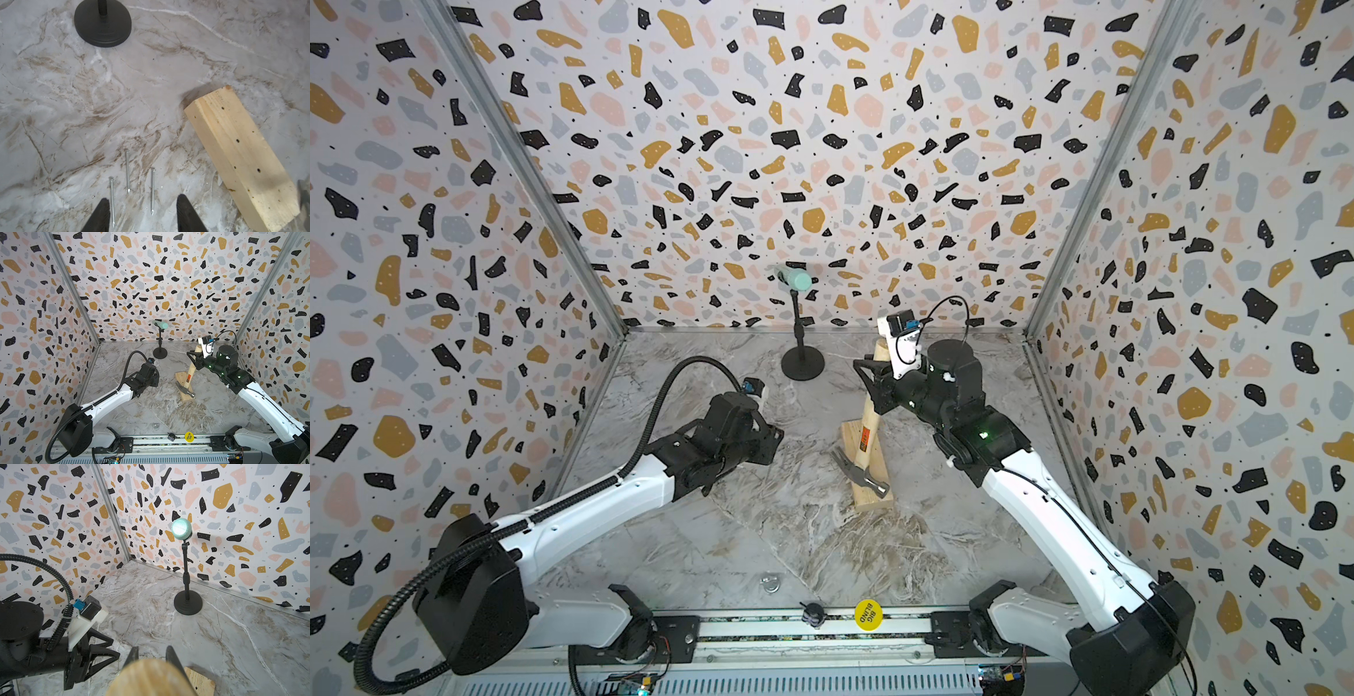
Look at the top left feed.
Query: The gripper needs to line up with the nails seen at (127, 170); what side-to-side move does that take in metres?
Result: Left by 0.015 m.
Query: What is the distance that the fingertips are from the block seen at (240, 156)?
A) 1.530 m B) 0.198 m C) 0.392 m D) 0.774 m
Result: B
